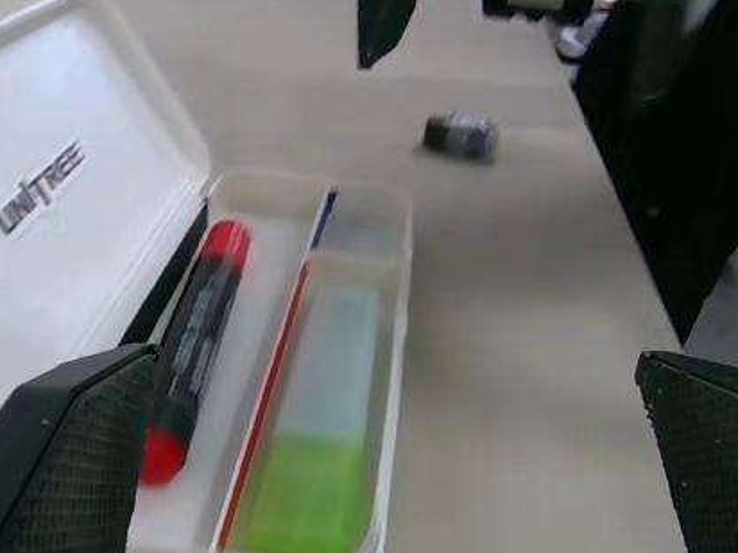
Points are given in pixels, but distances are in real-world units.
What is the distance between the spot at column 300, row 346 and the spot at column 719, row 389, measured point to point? 15.5 cm
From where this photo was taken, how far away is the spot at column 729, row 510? 7.7 cm
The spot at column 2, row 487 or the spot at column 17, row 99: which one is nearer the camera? the spot at column 2, row 487
